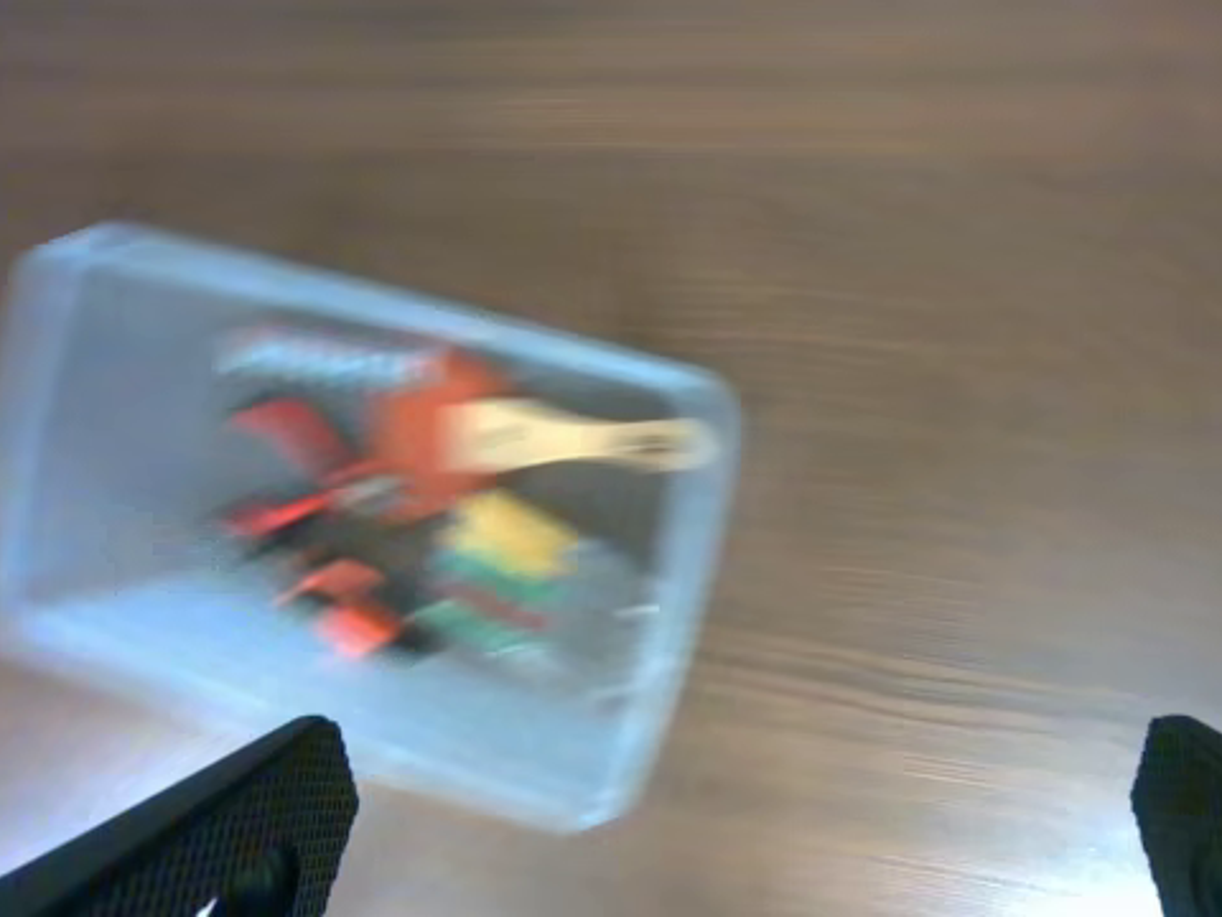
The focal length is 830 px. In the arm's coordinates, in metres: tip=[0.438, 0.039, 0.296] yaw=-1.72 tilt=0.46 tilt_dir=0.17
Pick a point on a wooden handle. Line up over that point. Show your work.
Wooden handle: at (512, 434)
Going straight down, the gripper lands at: (836, 534)
Gap right in the image ≈ -0.161 m
Gap up in the image ≈ 0.050 m
Image right, in the arm's axes = (cos(yaw), sin(yaw)) = (cos(-1.72), sin(-1.72)) = (-0.149, -0.989)
Image up, in the arm's axes = (-sin(yaw), cos(yaw)) = (0.989, -0.149)
Move = gap right × image right + gap up × image up = -0.161 × (-0.149, -0.989) + 0.050 × (0.989, -0.149) = (0.073, 0.152) m
Target = tip + move = (0.438, 0.039) + (0.073, 0.152) = (0.511, 0.191) m
Length of the move = √(0.073² + 0.152²) = 0.169 m
Lined up already (within 0.02 m)? 0.169 ≥ 0.02, so no
